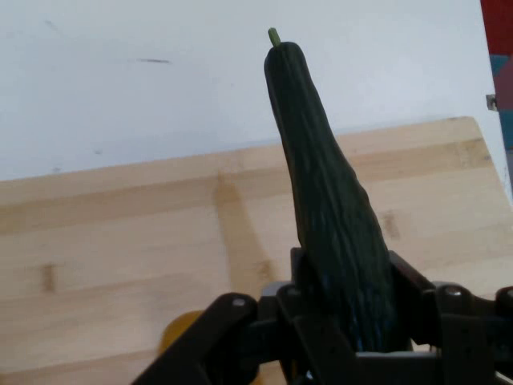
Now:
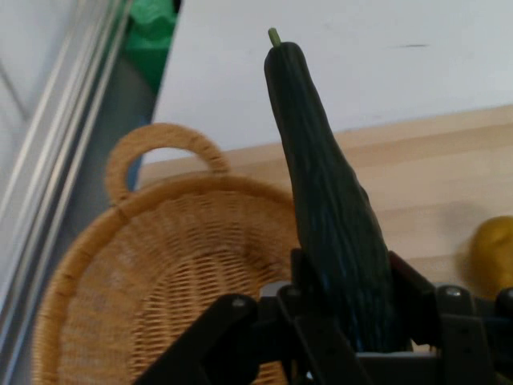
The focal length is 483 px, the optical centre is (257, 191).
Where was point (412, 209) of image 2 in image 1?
[119, 289]
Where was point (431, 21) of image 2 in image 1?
[181, 32]
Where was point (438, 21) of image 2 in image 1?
[188, 33]
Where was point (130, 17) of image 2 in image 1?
out of view
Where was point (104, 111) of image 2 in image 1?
out of view
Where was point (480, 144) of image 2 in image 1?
[212, 200]
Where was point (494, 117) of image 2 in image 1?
[232, 164]
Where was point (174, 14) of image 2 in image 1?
out of view
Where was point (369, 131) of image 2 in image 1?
[80, 177]
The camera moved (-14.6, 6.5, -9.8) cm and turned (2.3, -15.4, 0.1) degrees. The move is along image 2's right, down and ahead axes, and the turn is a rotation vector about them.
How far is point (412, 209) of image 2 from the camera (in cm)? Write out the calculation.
Same point in image 1: (119, 289)
Lens distortion: small
With the camera's turn undone = (119, 289) rotated by (-2.3, 15.4, -0.1) degrees = (252, 305)
Parallax in x = 252 - 412 = -160 px
Pixels from centre = 252 - 257 = -5 px
Depth = (focal length * move right - pixels from centre * move ahead) / parallax = (483 * (-14.6) - (-5) * (-9.8)) / (-160) = (-7051.8 - 49) / (-160) = -7100.8 / (-160) = 44.4 cm
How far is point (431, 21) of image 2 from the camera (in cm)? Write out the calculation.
Same point in image 1: (181, 32)
Lens distortion: small
With the camera's turn undone = (181, 32) rotated by (-2.3, 15.4, -0.1) degrees = (312, 54)
Parallax in x = 312 - 431 = -119 px
Pixels from centre = 312 - 257 = 55 px
Depth = (focal length * move right - pixels from centre * move ahead) / parallax = (483 * (-14.6) - 55 * (-9.8)) / (-119) = (-7051.8 - (-539)) / (-119) = -6512.8 / (-119) = 54.7 cm
